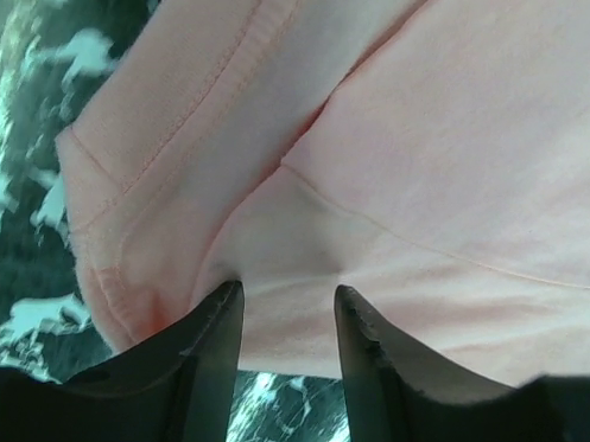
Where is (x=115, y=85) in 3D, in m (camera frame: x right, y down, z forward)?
(-0.045, -0.034, 0.115)

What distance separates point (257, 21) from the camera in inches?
4.60

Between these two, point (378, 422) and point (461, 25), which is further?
point (461, 25)

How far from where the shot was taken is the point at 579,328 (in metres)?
0.194

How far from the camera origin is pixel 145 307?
14.6 cm

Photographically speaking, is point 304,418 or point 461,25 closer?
point 461,25

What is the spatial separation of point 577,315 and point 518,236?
0.192 feet

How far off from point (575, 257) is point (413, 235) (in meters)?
0.068

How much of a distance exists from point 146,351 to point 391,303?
10.1 centimetres

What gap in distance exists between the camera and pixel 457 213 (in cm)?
15.1

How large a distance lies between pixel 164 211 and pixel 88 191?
0.84 inches

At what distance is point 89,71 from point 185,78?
0.075 ft

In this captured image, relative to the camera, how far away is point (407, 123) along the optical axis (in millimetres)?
136

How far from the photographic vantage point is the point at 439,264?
6.31 inches

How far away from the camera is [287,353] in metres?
0.169

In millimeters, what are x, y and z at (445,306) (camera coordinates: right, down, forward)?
(56, 32, 171)

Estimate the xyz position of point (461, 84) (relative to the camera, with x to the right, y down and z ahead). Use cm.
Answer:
(4.8, -3.9, 13.4)

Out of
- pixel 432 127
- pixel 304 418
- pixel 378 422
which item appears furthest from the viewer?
pixel 304 418

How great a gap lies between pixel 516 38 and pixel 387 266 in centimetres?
7.8

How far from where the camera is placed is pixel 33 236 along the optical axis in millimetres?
126

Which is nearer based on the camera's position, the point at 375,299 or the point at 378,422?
the point at 378,422

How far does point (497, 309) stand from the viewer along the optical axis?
0.581 feet

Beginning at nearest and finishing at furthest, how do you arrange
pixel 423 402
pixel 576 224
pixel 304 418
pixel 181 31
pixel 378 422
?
pixel 423 402 < pixel 378 422 < pixel 181 31 < pixel 576 224 < pixel 304 418
